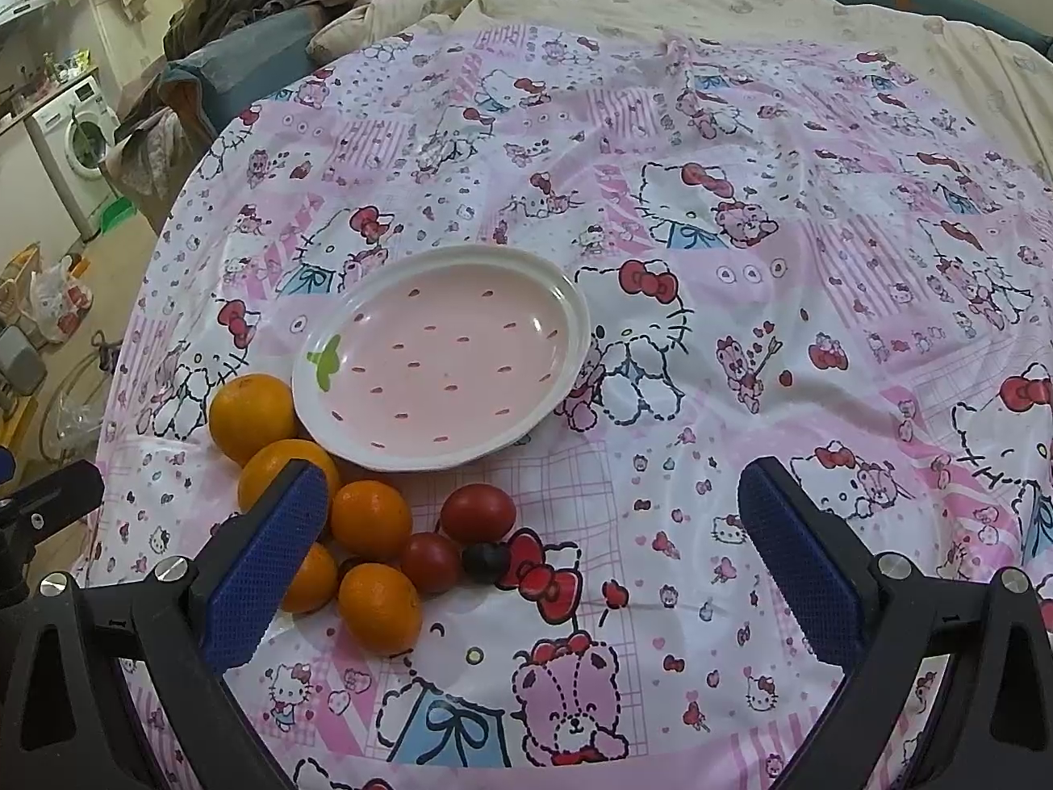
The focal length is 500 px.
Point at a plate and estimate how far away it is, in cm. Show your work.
Pixel: (440, 357)
Edges: (295, 407), (587, 310)
Size in the image = sqrt((587 - 295)^2 + (407 - 310)^2) = 308 px
Real size ≈ 19.6 cm
Depth = focal length * real size / size in the image = 500 * 19.6 / 308 = 31.8 cm
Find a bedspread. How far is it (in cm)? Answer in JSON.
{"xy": [812, 263], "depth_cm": 32.9}
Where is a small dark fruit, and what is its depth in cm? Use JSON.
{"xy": [484, 562], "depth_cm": 21.6}
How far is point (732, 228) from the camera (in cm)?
38.1
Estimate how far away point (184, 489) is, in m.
0.252
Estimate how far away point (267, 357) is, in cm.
33.7
